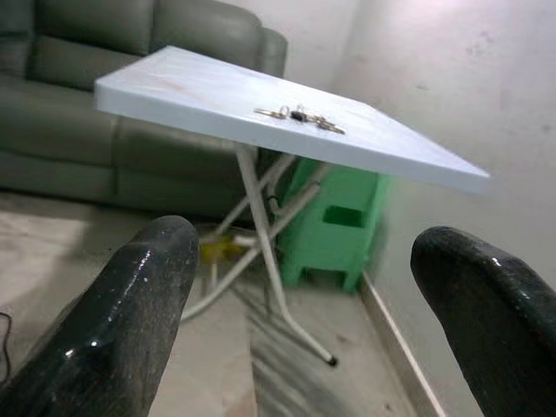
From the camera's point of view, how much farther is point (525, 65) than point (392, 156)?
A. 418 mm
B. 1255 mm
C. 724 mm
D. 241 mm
D
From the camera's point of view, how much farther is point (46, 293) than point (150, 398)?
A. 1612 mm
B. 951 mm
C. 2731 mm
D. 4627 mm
B
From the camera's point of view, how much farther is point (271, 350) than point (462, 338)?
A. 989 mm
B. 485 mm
A
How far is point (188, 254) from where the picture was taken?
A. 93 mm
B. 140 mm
A
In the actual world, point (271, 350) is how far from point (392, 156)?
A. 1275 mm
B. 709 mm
B
